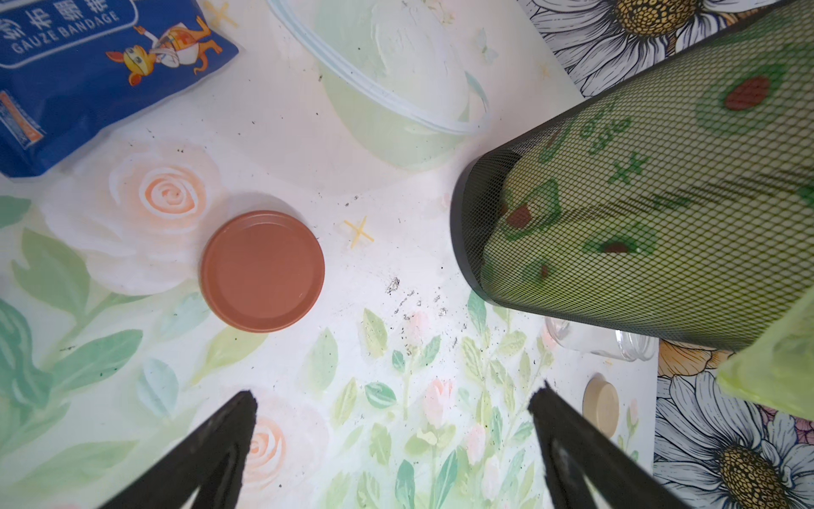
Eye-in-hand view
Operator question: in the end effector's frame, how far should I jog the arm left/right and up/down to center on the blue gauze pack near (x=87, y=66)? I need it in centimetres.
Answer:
left 16.0 centimetres, up 9.9 centimetres
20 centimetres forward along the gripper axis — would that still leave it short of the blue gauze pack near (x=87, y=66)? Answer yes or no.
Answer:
no
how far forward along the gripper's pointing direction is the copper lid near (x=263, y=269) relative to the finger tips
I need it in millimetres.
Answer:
107 millimetres
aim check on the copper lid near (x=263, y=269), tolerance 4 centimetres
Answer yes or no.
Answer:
no
